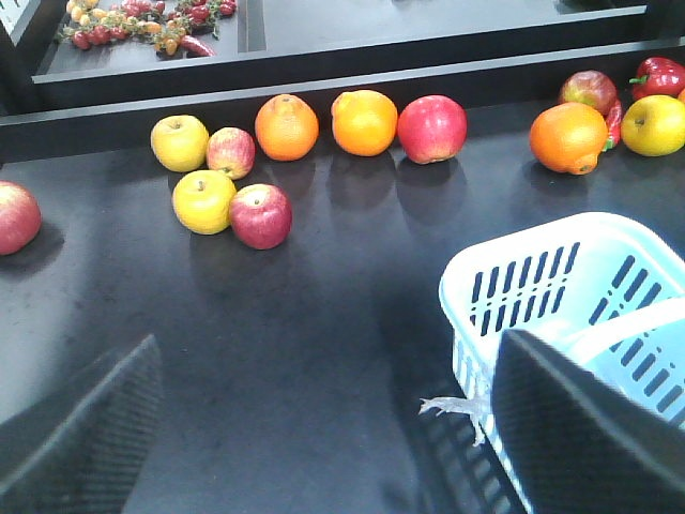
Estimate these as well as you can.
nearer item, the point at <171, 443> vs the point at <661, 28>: The point at <171, 443>
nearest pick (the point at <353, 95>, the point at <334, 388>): The point at <334, 388>
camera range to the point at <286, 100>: 72.8 centimetres
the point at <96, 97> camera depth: 85.8 centimetres
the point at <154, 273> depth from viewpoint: 65.1 centimetres
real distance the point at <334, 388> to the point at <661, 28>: 73.5 centimetres
